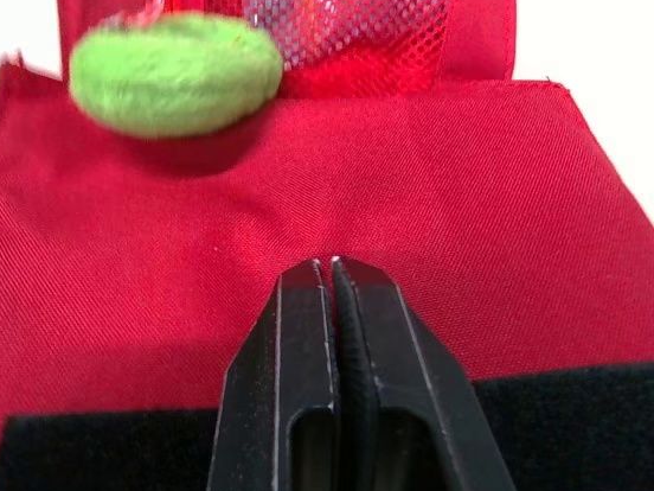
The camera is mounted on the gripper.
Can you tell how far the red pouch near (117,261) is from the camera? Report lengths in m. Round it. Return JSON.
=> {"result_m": 0.11}
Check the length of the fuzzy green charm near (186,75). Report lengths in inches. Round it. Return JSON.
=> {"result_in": 2}
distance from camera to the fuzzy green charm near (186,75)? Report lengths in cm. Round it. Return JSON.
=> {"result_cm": 11}
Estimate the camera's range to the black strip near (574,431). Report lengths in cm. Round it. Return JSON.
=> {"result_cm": 8}
